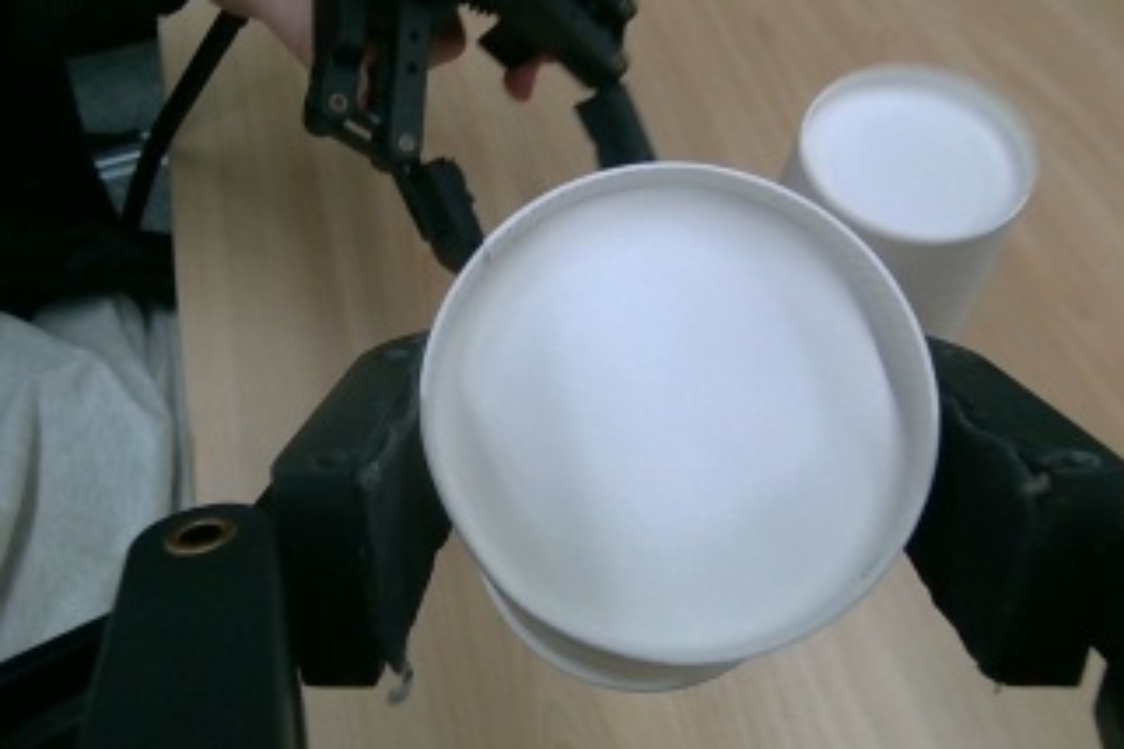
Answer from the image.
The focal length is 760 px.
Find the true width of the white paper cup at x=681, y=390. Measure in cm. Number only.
5.4
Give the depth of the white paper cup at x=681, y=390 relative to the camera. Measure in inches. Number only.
3.3
